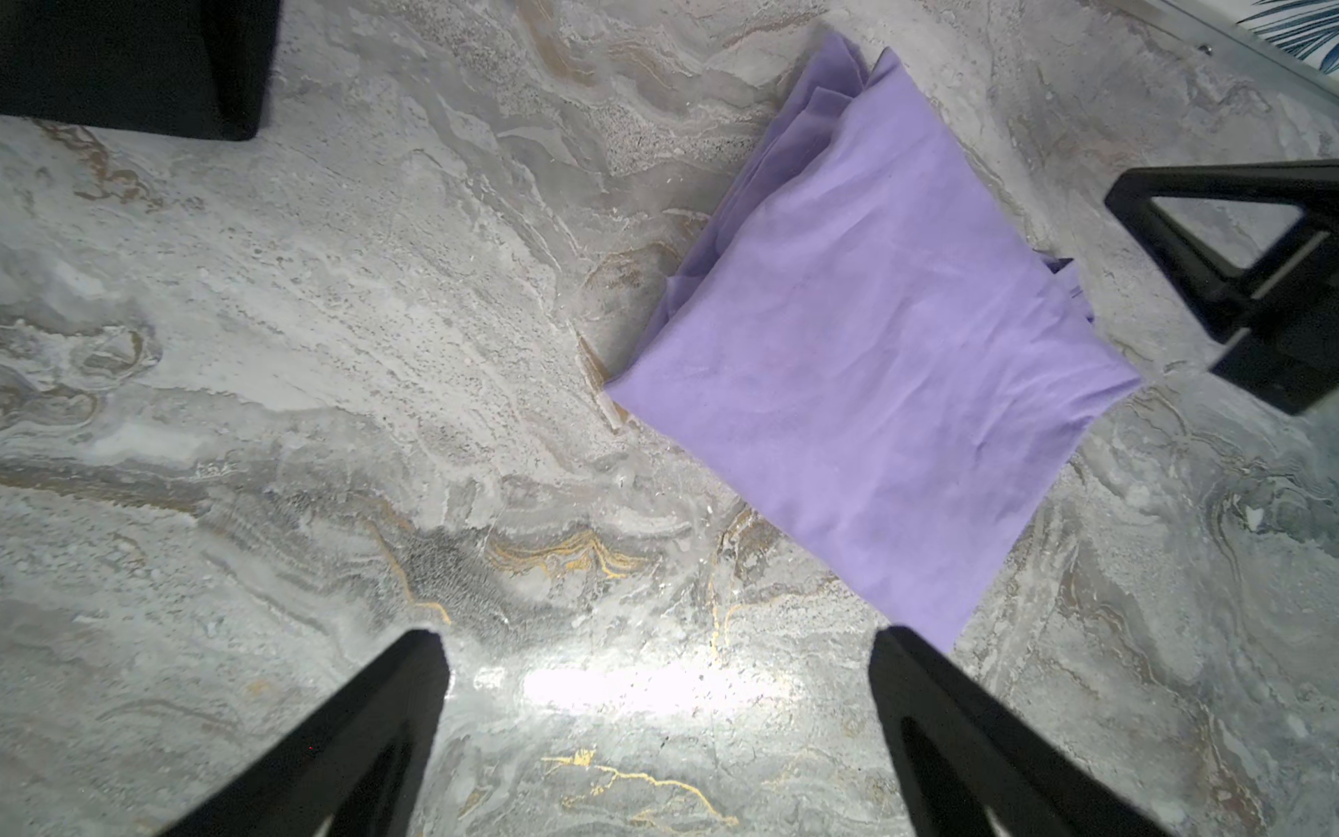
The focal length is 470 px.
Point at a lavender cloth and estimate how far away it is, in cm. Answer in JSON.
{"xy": [872, 361], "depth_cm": 24.5}
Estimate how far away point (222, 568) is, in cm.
19.9
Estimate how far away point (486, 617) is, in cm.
22.6
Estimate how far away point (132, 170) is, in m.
0.187
